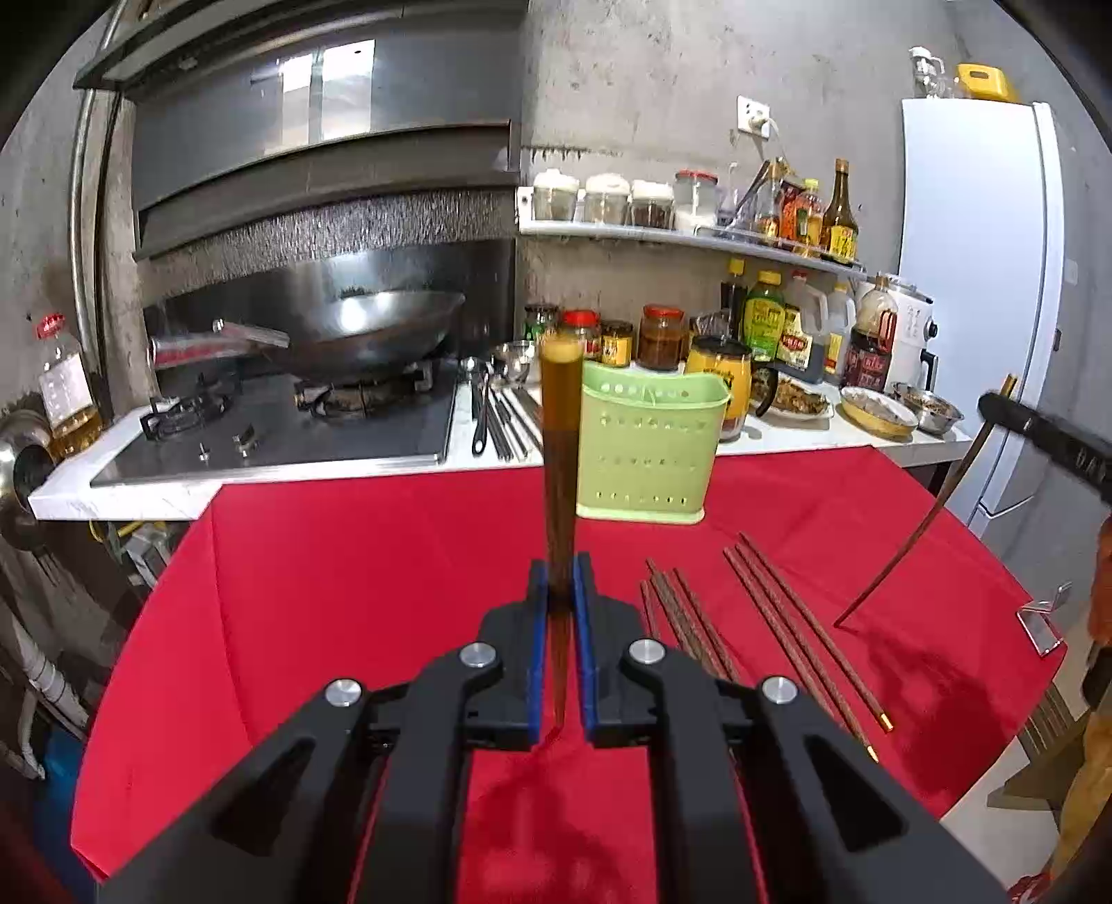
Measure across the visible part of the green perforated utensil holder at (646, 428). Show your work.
Physical size ≈ 15.3 cm
Edge pixels: (647, 521), (657, 374)
Size in the image = √((657 - 647)² + (521 - 374)²) = 147 px
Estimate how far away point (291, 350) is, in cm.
45.7
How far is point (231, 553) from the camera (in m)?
0.343
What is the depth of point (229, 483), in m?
0.447
